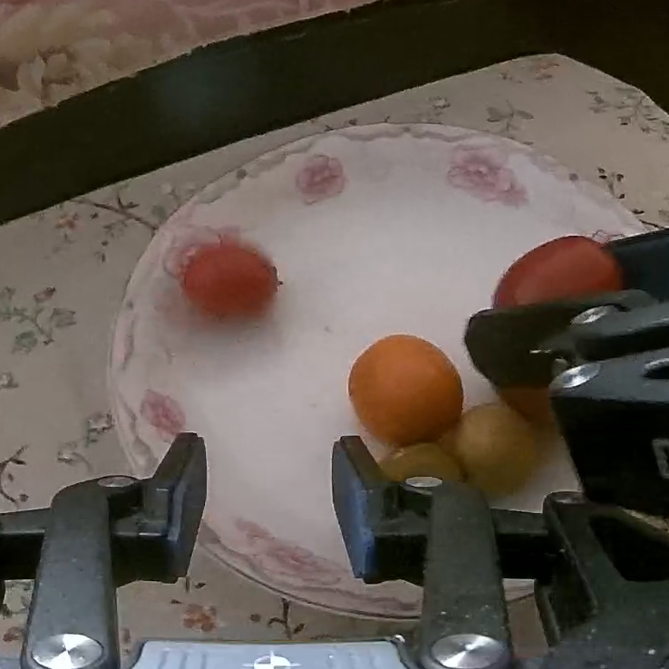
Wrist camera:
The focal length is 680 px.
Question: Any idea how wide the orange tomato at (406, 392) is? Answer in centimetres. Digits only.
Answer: 3.1

